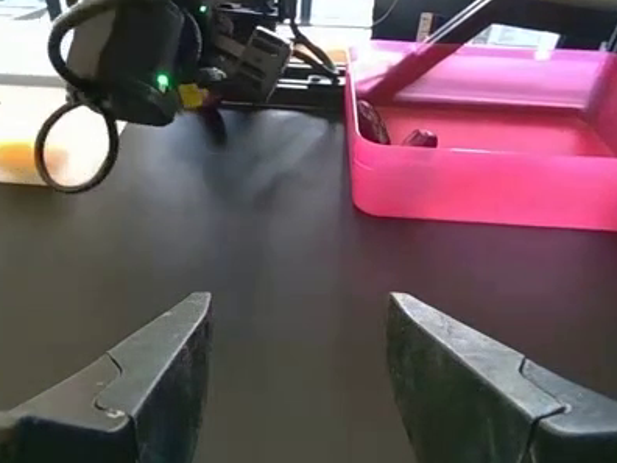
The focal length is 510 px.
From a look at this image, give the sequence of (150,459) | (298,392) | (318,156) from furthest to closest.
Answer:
(318,156) > (298,392) > (150,459)

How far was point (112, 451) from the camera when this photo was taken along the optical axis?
0.049 meters

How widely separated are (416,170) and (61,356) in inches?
9.97

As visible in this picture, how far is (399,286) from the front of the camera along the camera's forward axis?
1.105 ft

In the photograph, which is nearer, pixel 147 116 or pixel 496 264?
pixel 147 116

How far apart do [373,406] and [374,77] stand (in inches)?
13.05

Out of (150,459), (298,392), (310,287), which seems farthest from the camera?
(310,287)

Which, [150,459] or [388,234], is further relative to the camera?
[388,234]

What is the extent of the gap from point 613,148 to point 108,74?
436 mm

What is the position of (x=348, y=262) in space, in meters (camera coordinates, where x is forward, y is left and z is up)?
(0.350, -0.026, -0.021)

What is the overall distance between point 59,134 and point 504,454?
14.70 inches

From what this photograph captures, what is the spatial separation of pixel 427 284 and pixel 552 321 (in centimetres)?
7.6

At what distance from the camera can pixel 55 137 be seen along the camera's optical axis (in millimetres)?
358

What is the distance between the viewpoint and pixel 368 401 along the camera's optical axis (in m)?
0.270

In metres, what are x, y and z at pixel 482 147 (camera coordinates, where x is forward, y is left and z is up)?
(0.477, -0.157, 0.077)

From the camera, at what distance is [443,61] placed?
1.634 ft

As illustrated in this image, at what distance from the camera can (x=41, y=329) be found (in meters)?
0.283

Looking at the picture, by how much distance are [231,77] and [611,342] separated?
31.0cm

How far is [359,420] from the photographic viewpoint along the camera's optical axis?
0.261 metres

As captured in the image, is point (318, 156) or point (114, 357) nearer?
point (114, 357)

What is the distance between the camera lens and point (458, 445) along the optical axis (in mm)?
78

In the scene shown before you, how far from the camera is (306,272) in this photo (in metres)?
0.340

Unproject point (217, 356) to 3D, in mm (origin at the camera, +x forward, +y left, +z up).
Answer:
(282, 52, -70)
